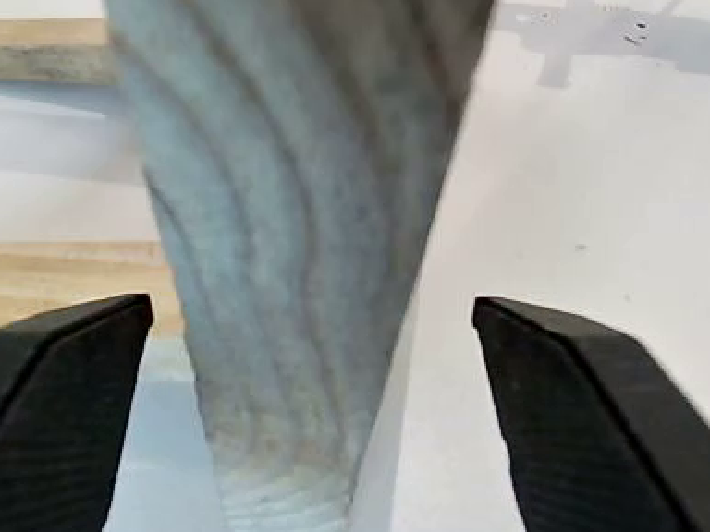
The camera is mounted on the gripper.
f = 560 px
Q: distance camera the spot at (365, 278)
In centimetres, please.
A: Around 7.5 centimetres
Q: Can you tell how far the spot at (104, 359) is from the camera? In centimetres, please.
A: Around 7.9 centimetres
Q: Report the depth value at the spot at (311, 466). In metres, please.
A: Around 0.100 metres
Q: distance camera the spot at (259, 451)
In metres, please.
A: Around 0.100 metres
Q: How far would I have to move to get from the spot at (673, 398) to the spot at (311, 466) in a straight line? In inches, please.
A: Around 2.4 inches
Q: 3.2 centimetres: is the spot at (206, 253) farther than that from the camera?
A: Yes
